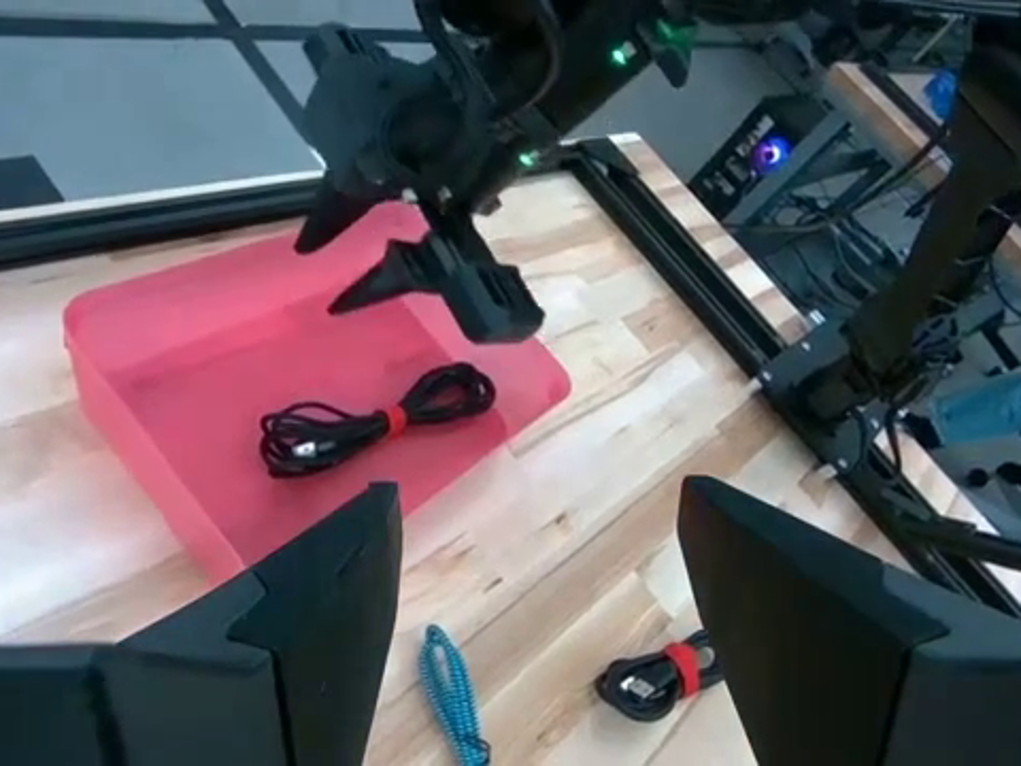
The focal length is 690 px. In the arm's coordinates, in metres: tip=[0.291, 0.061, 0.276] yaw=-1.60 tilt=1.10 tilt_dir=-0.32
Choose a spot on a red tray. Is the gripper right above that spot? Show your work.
Red tray: pixel (207, 341)
Where the gripper would land: below the image
Error right in the image ≈ -0.051 m
Error up in the image ≈ 0.241 m
Image right, in the arm's axes = (cos(yaw), sin(yaw)) = (cos(-1.60), sin(-1.60)) = (-0.029, -1.000)
Image up, in the arm's axes = (-sin(yaw), cos(yaw)) = (1.000, -0.029)
Move = error right * image right + error up * image up = -0.051 * (-0.029, -1.000) + 0.241 * (1.000, -0.029) = (0.242, 0.044) m
Goal = tip + move = (0.291, 0.061) + (0.242, 0.044) = (0.533, 0.105) m
Distance to move = sqrt(0.242^2 + 0.044^2) = 0.246 m
Lined up (within 0.02 m)? 0.246 >= 0.02, so no
